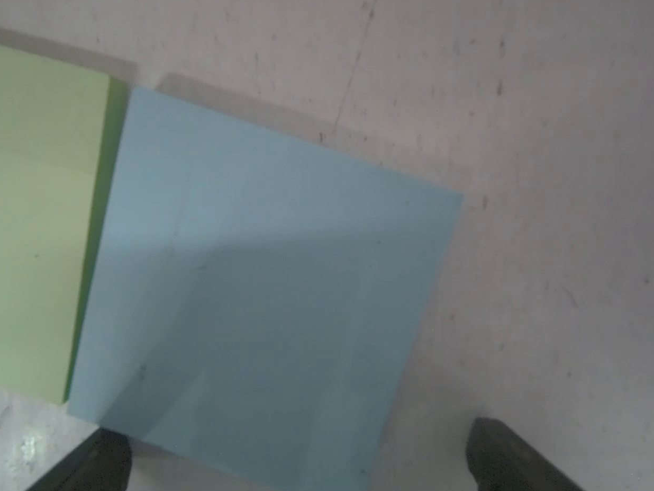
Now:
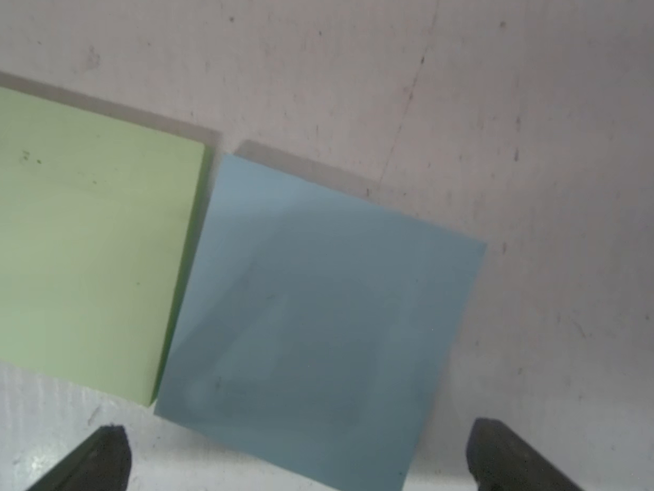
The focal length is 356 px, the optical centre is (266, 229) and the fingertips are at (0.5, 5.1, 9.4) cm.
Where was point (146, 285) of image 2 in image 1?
[49, 258]
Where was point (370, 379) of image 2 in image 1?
[326, 363]
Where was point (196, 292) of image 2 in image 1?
[110, 263]
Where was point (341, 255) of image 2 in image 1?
[287, 213]
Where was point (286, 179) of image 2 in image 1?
[220, 121]
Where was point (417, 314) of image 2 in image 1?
[381, 283]
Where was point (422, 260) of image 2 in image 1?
[386, 218]
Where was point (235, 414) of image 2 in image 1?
[166, 410]
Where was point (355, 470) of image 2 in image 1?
[311, 471]
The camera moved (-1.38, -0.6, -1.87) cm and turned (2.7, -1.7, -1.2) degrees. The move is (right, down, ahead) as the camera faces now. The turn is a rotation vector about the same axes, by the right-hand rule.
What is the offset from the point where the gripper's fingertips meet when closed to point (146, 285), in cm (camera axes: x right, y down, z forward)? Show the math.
Match in image 1: (49, 258)
Lens distortion: small
Without the rotation = (49, 258) rotated by (-2.7, 1.7, 1.2) degrees = (62, 270)
Parallax in x = 62 - 146 = -84 px
Pixels from centre = 62 - 266 = -204 px
Depth = (focal length · move right - pixels from centre · move ahead) / parallax = (356 · (-1.38) - (-204) · (-1.87)) / (-84) = (-491.28 - 381.48) / (-84) = -872.76 / (-84) = 10.4 cm
Right of the camera = (x - centre x) · depth / focal length = (146 - 266) · 10.4 / 356 = -3.5 cm
Down from the camera = (y - centre y) · depth / focal length = (285 - 229) · 10.4 / 356 = 1.6 cm
Offset = (right, down, depth) - fingertips = (-3.5, 1.6, 10.4) - (0.5, 5.1, 9.4) = (-4.0, -3.5, 1.0) cm
Would the fingertips close on that exact spot? no
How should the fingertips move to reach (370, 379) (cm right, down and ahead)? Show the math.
Match in image 1: (326, 363)
Lens distortion: small
Without the rotation = (326, 363) rotated by (-2.7, 1.7, 1.2) degrees = (335, 385)
Parallax in x = 335 - 370 = -35 px
Pixels from centre = 335 - 266 = 69 px
Depth = (focal length · move right - pixels from centre · move ahead) / parallax = (356 · (-1.38) - 69 · (-1.87)) / (-35) = (-491.28 - (-129.03)) / (-35) = -362.25 / (-35) = 10.3 cm
Right of the camera ≈ 3.0 cm
Down from the camera ≈ 4.0 cm
Offset = (right, down, depth) - fingertips = (3.0, 4.0, 10.3) - (0.5, 5.1, 9.4) = (2.5, -1.1, 0.9) cm
Would the fingertips close on that exact spot? maybe
